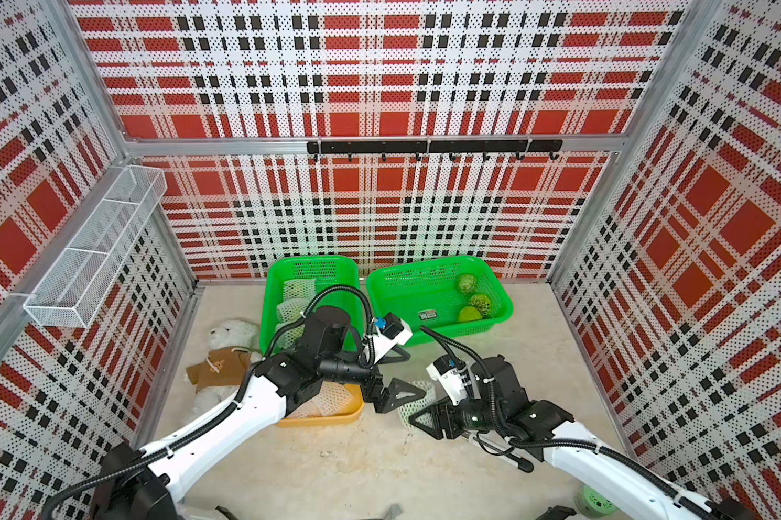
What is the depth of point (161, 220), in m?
1.06
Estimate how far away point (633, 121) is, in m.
0.87
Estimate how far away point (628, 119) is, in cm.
88.8
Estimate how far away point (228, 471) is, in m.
0.87
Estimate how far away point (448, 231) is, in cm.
115.9
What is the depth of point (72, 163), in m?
0.77
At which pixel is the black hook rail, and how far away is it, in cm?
(418, 147), 90.0 cm
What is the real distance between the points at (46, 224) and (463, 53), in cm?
87.2
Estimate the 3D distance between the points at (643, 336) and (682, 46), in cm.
59.5
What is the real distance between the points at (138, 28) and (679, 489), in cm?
114.6
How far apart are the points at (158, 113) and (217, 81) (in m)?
0.16
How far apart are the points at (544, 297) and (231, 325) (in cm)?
94.7
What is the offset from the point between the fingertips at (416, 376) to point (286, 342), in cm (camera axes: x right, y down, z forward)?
-22.0, -6.7, -7.6
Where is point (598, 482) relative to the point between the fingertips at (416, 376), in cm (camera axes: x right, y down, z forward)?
20.7, 10.8, -19.1
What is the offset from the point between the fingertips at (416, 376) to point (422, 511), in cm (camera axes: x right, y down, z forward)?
3.0, 30.0, 11.4
